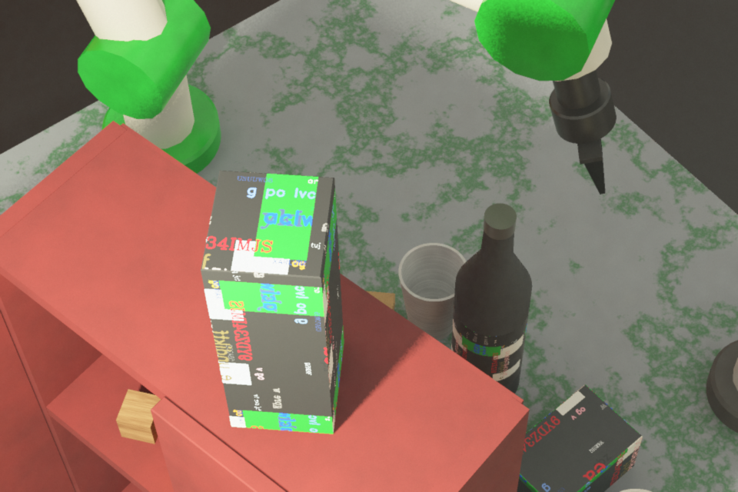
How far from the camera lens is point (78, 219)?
1.120 metres

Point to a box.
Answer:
[276,299]

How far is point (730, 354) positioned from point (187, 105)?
26.83 inches

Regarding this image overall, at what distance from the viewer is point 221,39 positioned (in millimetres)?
1897

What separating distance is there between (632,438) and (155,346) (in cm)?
61.3

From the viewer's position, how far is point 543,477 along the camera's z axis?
4.796ft

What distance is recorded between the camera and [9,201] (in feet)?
5.753

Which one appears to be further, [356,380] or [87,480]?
[87,480]

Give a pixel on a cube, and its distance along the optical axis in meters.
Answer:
[137, 417], 1.260 meters

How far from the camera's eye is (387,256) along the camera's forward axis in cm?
169.9

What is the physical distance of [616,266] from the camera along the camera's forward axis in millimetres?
1686

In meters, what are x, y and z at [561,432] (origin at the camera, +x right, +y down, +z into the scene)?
(0.195, 0.189, 1.490)

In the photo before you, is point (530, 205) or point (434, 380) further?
point (530, 205)

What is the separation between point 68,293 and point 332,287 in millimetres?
250

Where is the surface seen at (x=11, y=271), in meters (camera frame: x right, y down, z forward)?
(-0.266, 0.019, 1.093)

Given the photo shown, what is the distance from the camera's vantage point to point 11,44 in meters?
2.737

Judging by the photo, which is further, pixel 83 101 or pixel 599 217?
pixel 83 101

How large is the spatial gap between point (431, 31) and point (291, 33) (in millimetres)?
181

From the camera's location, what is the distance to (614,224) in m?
1.720
